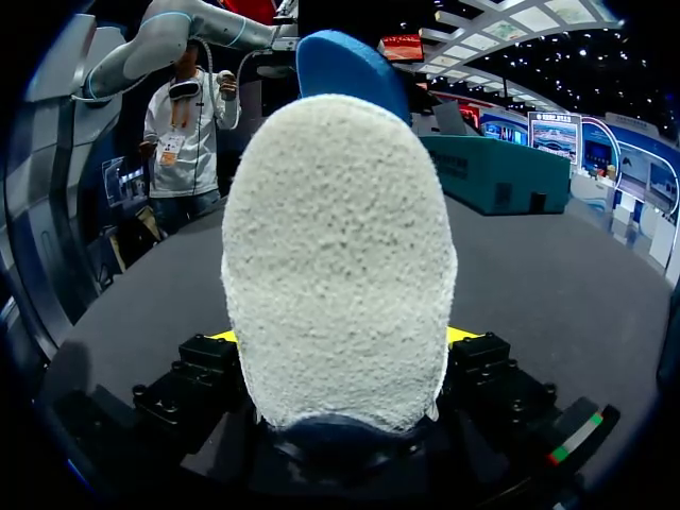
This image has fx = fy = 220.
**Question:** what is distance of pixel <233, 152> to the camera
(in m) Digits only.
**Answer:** 2.224

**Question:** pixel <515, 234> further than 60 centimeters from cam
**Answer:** No

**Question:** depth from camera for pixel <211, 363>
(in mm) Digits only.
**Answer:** 60

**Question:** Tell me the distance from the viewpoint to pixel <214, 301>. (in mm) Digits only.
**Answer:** 180

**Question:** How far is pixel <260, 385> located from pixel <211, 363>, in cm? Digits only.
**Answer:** 2.3

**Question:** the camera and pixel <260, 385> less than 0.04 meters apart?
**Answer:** No

